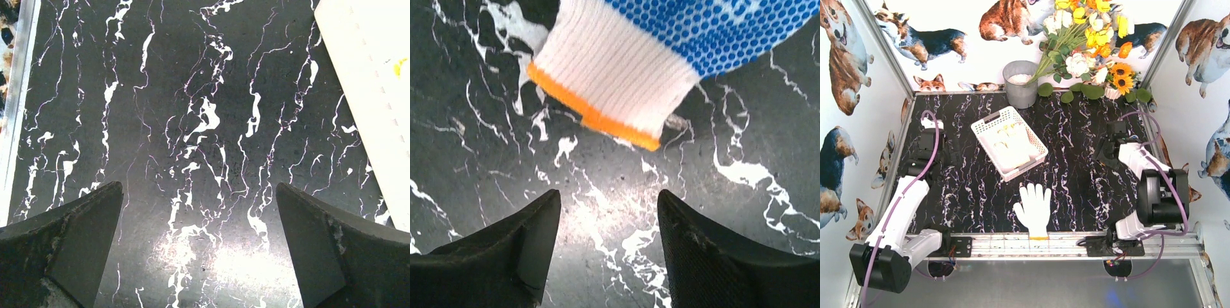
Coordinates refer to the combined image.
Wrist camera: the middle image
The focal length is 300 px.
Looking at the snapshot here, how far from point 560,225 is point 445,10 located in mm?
139

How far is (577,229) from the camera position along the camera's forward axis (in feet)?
0.654

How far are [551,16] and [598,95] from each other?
0.046 meters

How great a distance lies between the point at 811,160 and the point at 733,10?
3.66 inches

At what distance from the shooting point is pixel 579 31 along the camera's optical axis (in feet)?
0.457

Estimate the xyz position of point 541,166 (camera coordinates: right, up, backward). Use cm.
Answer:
(-4.5, -0.7, -18.2)

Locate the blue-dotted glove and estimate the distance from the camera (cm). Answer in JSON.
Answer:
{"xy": [713, 15], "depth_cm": 12.7}

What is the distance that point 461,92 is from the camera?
16.9cm

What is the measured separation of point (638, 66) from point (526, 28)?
0.060 m

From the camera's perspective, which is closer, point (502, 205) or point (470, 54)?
point (470, 54)

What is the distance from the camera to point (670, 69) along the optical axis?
0.460 ft

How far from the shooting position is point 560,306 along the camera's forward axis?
23.2 cm

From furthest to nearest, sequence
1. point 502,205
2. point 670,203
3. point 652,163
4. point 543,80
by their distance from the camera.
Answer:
point 502,205 → point 652,163 → point 543,80 → point 670,203

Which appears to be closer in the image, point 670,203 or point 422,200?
point 670,203

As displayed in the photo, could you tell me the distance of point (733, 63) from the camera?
0.141 metres

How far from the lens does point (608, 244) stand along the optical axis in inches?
7.93

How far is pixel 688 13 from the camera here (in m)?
0.128

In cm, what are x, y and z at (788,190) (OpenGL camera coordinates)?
(9.9, -2.1, -17.0)
